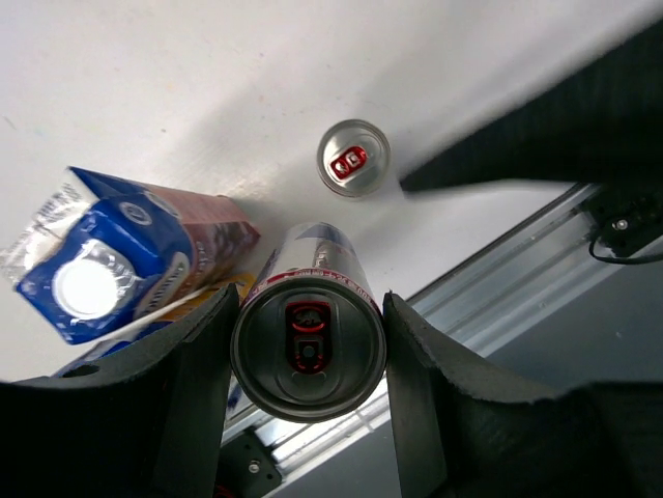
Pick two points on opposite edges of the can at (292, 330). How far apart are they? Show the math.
Physical span: about 4.7 cm
Edges: (231, 356), (372, 298)
Span in the image = sqrt((372 - 231)^2 + (356 - 298)^2) = 152 px
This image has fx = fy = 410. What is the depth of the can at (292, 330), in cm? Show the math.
Distance = focal length * physical span / span in the image = 410 * 4.7 / 152 = 12.7 cm
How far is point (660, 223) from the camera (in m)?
0.384
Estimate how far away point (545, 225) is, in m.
0.403
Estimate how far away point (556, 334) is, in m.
0.413
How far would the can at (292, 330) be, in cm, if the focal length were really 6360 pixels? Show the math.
Distance = focal length * physical span / span in the image = 6360 * 4.7 / 152 = 196.7 cm
